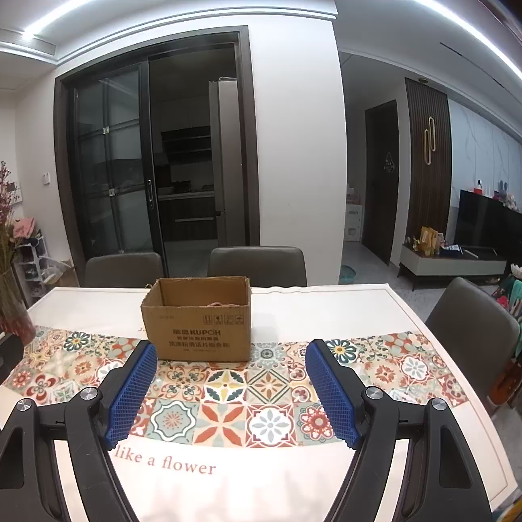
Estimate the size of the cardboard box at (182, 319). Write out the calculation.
Real span ≈ 22.7 cm
Endpoints: (143, 319), (250, 319)
Span in pixels = 250 − 143 = 107 px
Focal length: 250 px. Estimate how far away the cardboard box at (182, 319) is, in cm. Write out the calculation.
Distance = focal length × real span ÷ span in pixels = 250 × 22.7 ÷ 107 = 53.0 cm
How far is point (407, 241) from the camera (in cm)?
220.8
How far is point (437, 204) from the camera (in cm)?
198.8
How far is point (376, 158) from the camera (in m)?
2.754
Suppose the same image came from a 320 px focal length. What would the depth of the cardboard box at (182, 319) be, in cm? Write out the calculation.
Distance = focal length × real span ÷ span in pixels = 320 × 22.7 ÷ 107 = 67.9 cm
